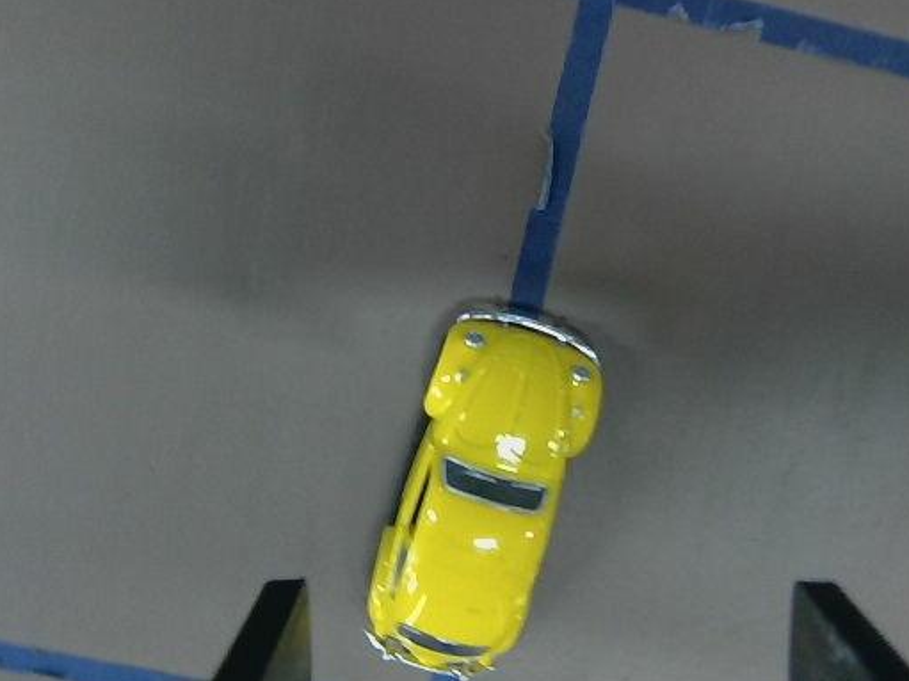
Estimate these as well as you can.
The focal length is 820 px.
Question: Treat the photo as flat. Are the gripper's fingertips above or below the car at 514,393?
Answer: The gripper's fingertips appear below the car at 514,393 in the photo.

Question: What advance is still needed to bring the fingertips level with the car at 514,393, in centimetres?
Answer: The car at 514,393: 6.6 centimetres.

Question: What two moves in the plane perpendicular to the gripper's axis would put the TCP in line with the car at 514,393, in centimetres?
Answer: It's 0.4 centimetres to the left and 2.7 centimetres up.

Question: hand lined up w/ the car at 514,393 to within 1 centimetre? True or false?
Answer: false

